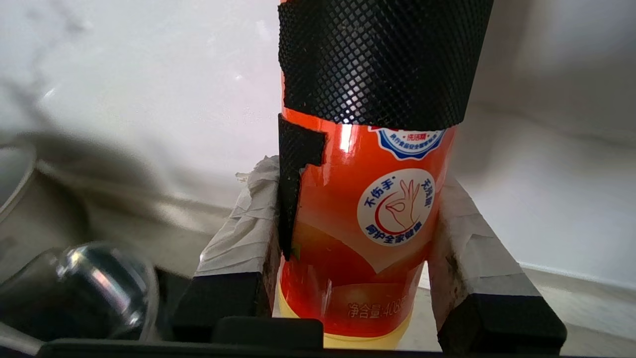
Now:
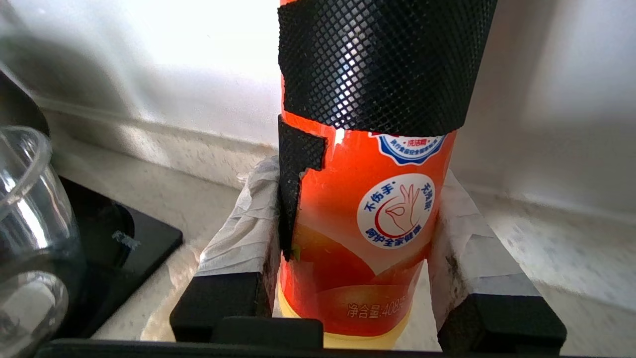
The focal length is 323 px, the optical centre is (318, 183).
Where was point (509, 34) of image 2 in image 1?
[468, 174]
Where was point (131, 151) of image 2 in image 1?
[167, 221]
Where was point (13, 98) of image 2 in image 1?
[63, 194]
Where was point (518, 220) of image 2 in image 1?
hidden
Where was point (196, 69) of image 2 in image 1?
[232, 170]
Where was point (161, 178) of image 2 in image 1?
[198, 243]
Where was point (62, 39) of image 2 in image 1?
[101, 141]
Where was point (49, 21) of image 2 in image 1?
[89, 129]
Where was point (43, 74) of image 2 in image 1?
[73, 160]
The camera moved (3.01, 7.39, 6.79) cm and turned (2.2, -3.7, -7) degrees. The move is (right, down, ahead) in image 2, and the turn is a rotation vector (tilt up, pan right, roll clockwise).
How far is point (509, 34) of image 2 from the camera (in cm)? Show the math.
Match in image 1: (468, 174)
Lens distortion: small
Without the rotation = (468, 174) rotated by (-2.2, 3.7, 7) degrees = (493, 207)
Parallax in y = 207 − 34 = 173 px
Pixels from centre = 207 − 183 = 24 px
Depth = (focal length × move down − pixels from centre × move ahead) ÷ parallax = (323 × 7.39 − 24 × 6.79) ÷ 173 = (2386.97 − 162.96) ÷ 173 = 2224.01 ÷ 173 = 12.9 cm
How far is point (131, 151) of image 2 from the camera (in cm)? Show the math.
Match in image 1: (167, 221)
Lens distortion: small
Without the rotation = (167, 221) rotated by (-2.2, 3.7, 7) degrees = (187, 215)
Parallax in y = 215 − 151 = 64 px
Pixels from centre = 215 − 183 = 32 px
Depth = (focal length × move down − pixels from centre × move ahead) ÷ parallax = (323 × 7.39 − 32 × 6.79) ÷ 64 = (2386.97 − 217.28) ÷ 64 = 2169.69 ÷ 64 = 33.9 cm
